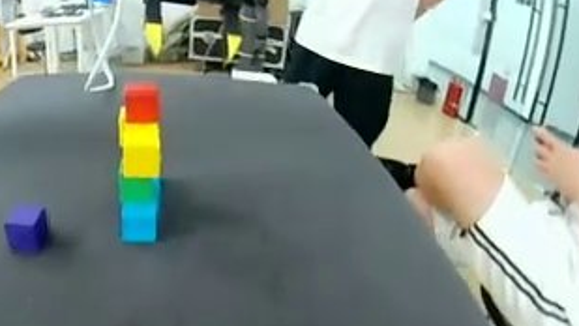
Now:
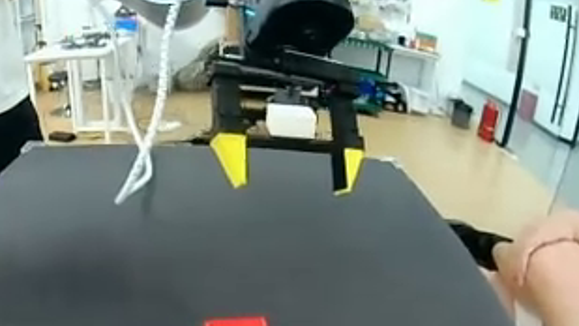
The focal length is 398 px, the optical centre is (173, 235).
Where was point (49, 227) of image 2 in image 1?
[36, 112]
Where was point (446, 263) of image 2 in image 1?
[333, 138]
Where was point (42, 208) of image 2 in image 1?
[31, 104]
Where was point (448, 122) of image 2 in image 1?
[413, 98]
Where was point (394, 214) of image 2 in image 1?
[297, 112]
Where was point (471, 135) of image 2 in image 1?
[435, 111]
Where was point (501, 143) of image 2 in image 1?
[465, 119]
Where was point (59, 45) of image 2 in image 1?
[38, 14]
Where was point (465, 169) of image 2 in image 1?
[428, 140]
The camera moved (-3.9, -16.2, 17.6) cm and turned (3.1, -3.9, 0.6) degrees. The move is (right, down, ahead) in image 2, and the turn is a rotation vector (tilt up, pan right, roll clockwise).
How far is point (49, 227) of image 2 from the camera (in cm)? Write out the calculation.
Same point in image 1: (36, 112)
Lens distortion: too large to triangulate
Depth by eye ≈ 46.6 cm
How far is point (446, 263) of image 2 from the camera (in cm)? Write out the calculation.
Same point in image 1: (333, 138)
Lens distortion: too large to triangulate
Depth by eye ≈ 40.1 cm
